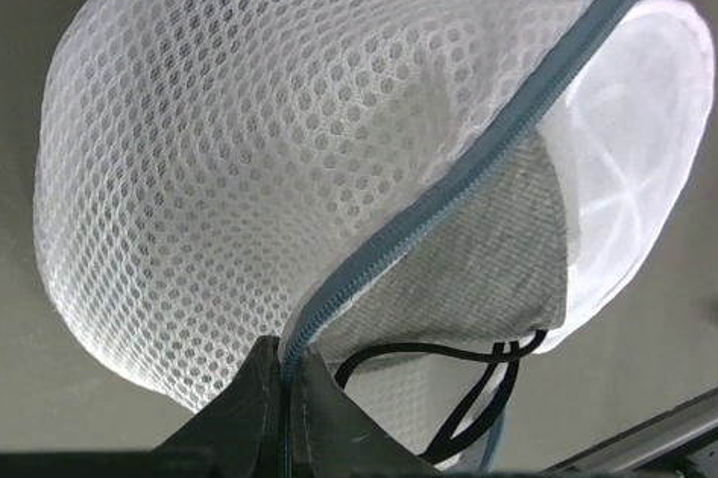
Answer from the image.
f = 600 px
1. which direction does the grey-blue zipper seen at <566, 59> need to be dragged to reach the laundry bag seen at <340, 132>, right or left?
left
2. i'm wondering: would 1 centimeter forward take the fingertips past the laundry bag seen at <340, 132>? Reply YES or NO.
NO
